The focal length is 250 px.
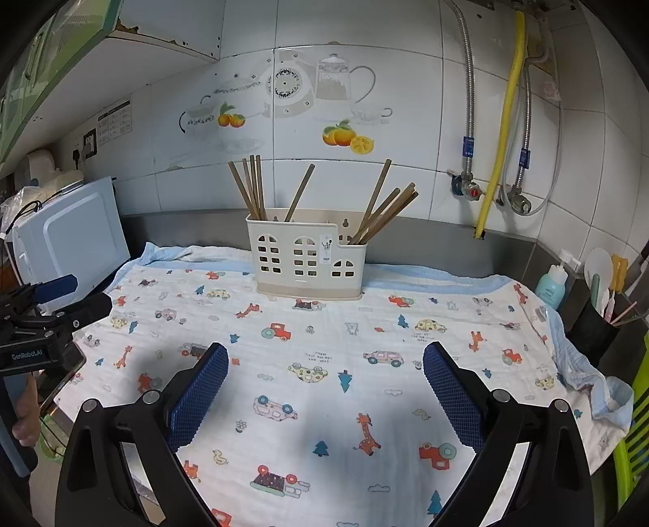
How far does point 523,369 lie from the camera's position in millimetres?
282

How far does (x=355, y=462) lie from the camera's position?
20.4cm

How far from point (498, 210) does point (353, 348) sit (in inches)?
17.67

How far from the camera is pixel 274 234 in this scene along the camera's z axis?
380 mm

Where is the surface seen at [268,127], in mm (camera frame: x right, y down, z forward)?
(-111, -297, 429)

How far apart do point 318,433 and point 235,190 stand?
0.492 meters

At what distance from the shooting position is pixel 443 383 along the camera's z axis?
0.088 meters

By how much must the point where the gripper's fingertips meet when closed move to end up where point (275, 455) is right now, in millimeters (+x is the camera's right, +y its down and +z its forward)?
(-52, 151, 80)

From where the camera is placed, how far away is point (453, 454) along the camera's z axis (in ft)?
0.645

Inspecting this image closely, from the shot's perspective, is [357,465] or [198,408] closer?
[198,408]

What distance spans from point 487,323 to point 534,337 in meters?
0.111

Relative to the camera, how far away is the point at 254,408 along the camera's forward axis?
25.7cm

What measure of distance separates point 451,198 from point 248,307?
0.458 m

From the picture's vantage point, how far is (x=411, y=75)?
339 millimetres

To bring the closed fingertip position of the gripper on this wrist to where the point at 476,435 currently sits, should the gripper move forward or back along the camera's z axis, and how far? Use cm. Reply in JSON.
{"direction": "back", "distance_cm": 7.1}

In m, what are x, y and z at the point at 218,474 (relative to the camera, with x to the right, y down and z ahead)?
(-0.109, 0.205, 0.179)

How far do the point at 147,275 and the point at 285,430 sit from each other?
48.4 cm

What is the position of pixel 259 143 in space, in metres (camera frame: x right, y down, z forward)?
(-0.131, -0.270, 0.448)

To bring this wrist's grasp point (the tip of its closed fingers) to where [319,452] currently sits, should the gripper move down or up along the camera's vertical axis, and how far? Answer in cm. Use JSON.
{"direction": "down", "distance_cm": 14.9}

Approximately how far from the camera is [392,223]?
48.4 cm

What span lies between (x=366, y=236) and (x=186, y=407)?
34.3 cm

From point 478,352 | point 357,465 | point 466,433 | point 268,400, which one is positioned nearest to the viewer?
point 466,433

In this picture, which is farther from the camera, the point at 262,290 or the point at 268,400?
the point at 262,290

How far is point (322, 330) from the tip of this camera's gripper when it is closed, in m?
0.248

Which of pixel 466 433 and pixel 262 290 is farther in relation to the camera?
pixel 262 290

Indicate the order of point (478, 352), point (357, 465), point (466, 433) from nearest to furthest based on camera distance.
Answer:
point (466, 433) → point (357, 465) → point (478, 352)

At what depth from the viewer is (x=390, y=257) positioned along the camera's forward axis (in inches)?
20.57
